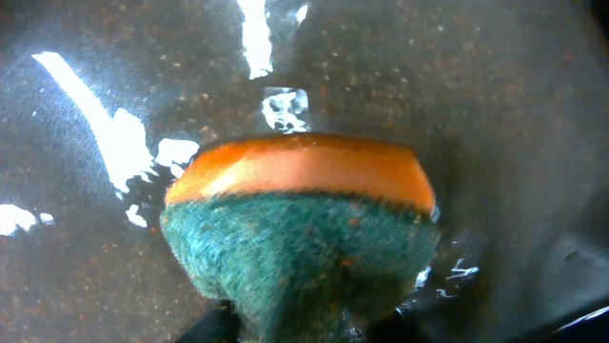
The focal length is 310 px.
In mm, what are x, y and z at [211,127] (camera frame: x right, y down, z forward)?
(-25, -12, 81)

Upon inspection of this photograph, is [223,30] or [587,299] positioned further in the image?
[587,299]

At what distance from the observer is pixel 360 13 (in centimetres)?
7.0

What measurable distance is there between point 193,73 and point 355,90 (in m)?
0.040

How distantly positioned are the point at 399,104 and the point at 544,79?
3.5 centimetres

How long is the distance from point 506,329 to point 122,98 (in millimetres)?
135

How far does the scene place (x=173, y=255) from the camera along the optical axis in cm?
9.6

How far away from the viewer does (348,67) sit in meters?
0.074

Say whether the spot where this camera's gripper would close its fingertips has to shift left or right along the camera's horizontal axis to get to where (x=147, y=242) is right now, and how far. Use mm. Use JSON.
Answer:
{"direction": "left", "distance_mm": 48}

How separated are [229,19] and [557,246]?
0.108 m

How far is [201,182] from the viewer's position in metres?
0.078

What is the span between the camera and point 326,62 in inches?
2.90

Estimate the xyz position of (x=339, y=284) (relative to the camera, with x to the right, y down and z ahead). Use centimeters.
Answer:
(0.7, 2.4, 6.7)

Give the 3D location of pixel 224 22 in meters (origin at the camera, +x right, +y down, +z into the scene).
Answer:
(-0.019, -0.035, 0.072)

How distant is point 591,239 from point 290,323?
8.8 cm

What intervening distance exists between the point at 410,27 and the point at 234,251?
65mm

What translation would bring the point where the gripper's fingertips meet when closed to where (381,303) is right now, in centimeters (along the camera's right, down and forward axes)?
(1.8, -0.5, -2.8)

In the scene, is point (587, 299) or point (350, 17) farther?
point (587, 299)

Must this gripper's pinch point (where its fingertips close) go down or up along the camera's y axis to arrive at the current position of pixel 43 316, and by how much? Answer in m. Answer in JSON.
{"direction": "down", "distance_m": 0.019}

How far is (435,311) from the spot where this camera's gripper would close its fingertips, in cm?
4.4

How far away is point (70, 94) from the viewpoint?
8.2 cm

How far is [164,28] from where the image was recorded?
7.3 centimetres

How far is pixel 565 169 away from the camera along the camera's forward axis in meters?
0.081

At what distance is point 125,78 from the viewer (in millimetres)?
78
